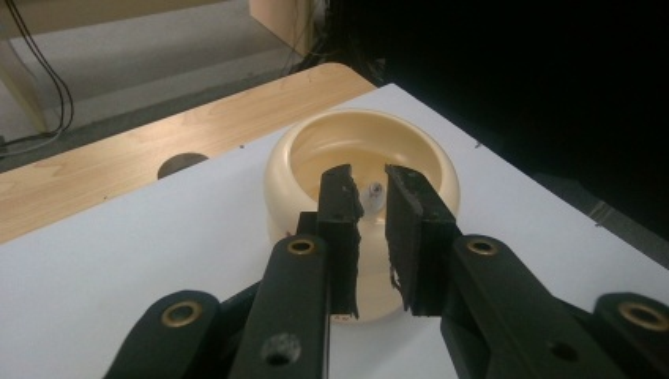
* **the surface at (216, 236) observed depth:** 25 cm.
* **the surface at (317, 22) z-depth:** 166 cm.
* **the surface at (115, 133) → the surface at (216, 236) length:** 135 cm.
* **camera-to-surface at (346, 363) distance:** 20 cm.
* **distance between the surface at (346, 363) and the surface at (317, 22):** 172 cm.
* **distance between the surface at (111, 199) and the surface at (26, 123):** 148 cm.
